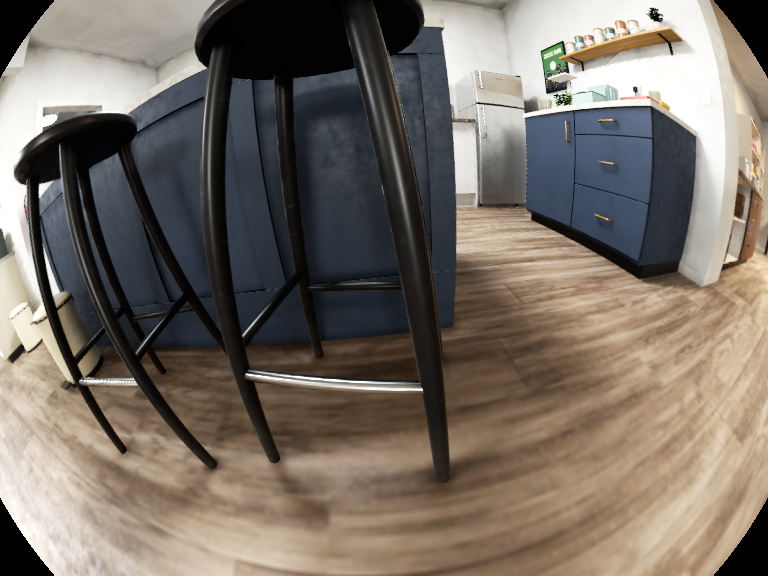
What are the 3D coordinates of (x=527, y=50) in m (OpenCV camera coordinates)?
(1.623, -2.686, 1.791)

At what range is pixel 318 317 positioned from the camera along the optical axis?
77.2 centimetres

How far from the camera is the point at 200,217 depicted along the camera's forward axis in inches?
24.21

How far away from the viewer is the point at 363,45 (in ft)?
0.571

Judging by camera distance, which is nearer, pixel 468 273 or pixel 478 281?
pixel 478 281

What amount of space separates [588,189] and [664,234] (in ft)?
1.773

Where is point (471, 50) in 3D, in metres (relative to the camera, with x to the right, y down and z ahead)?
(1.056, -2.868, 2.141)

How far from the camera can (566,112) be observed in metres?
1.141

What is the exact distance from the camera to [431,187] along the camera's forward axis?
24.35 inches

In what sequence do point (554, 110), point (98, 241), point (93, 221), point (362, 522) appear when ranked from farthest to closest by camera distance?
point (554, 110) > point (98, 241) > point (93, 221) > point (362, 522)

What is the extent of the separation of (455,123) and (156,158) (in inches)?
95.03

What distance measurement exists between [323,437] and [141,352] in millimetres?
414

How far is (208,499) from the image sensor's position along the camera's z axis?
331 mm

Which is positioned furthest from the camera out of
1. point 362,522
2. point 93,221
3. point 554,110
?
point 554,110

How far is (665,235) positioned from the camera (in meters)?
0.814

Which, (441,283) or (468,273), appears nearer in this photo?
(441,283)

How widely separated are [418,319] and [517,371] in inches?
19.72

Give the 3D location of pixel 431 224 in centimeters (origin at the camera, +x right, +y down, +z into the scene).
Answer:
(12.3, -16.5, 66.3)

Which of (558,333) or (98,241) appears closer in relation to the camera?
(98,241)

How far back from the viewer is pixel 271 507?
344 millimetres

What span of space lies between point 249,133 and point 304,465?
772 millimetres

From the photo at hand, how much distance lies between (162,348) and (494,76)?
3.236 metres

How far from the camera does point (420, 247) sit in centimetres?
24.4
